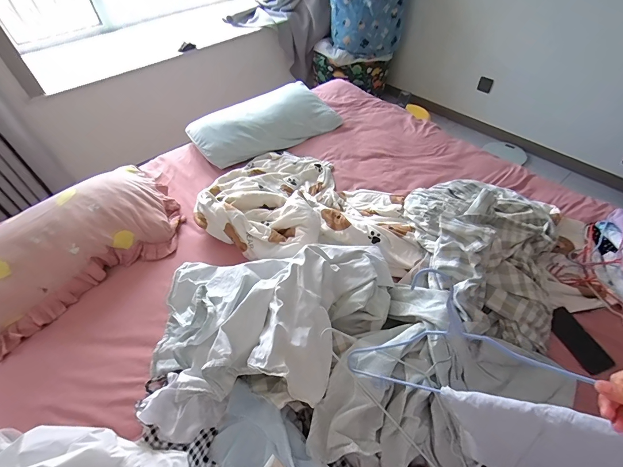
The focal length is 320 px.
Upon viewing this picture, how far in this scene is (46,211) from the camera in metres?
1.01

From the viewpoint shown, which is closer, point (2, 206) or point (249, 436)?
point (249, 436)

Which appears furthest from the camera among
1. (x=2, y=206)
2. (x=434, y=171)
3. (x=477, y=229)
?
(x=2, y=206)

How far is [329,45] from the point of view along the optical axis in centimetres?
250.9

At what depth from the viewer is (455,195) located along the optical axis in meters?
1.19

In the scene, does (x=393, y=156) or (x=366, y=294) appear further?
(x=393, y=156)

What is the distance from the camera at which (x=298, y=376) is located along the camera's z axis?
62.4 centimetres

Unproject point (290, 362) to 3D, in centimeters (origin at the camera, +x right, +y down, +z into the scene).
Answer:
(-4.1, 25.2, 63.2)

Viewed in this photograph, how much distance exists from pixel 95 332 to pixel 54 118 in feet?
4.95

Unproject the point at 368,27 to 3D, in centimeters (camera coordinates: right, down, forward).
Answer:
(41.4, -150.6, 236.4)

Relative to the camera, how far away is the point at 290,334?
0.67 m

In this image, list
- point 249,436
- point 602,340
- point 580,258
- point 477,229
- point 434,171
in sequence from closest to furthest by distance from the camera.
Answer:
1. point 249,436
2. point 477,229
3. point 602,340
4. point 580,258
5. point 434,171

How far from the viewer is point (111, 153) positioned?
2.04 m

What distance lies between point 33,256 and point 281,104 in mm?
1112

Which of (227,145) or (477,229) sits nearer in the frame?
(477,229)

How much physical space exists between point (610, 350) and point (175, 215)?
1.37 m

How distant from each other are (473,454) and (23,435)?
36.01 inches

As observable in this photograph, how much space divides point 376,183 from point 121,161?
169.9 cm

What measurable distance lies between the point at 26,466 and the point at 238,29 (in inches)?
103.00

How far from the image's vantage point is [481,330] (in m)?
0.75

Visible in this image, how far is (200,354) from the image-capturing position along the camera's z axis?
0.72 m

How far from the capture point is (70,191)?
1.06m

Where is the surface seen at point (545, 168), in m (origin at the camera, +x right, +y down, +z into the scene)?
(1.614, -0.450, 2.229)
